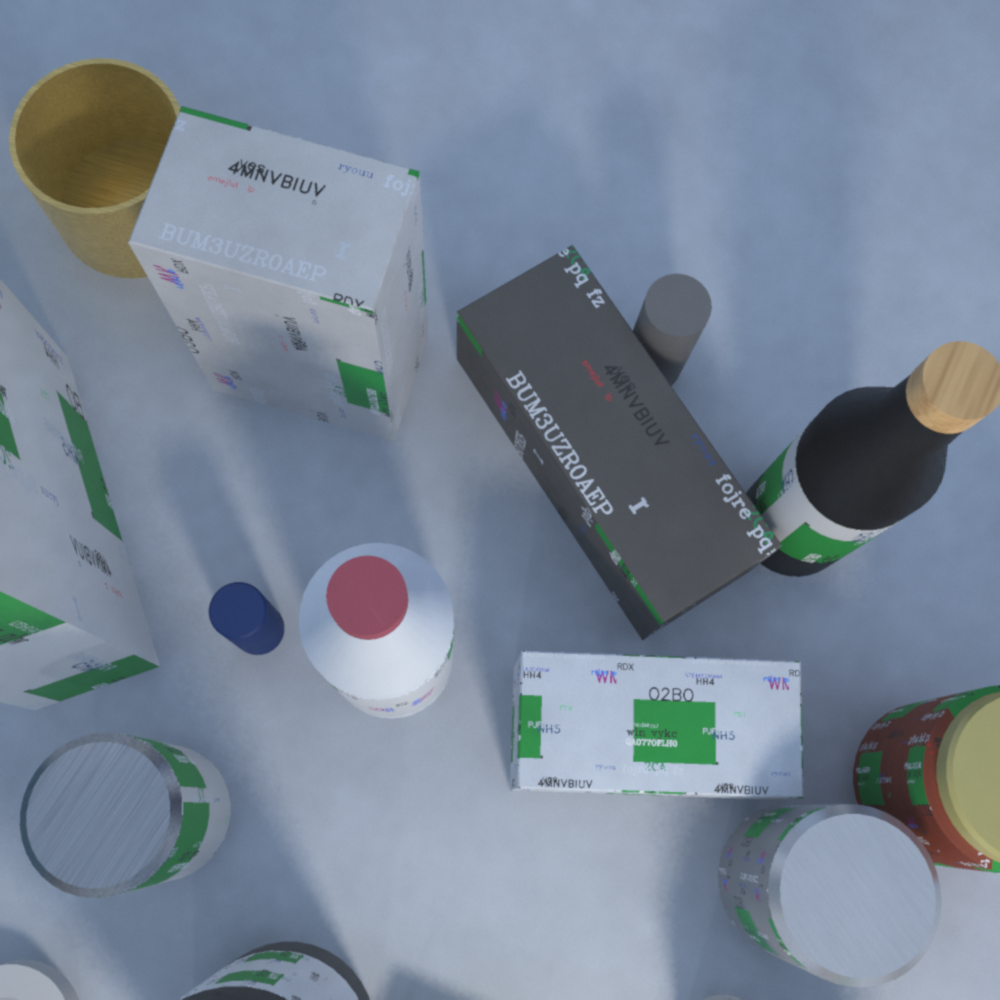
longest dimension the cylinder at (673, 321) It's about 2 inches long.
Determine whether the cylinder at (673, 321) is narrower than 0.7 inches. no
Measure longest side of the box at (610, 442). Around 7 inches, longest side.
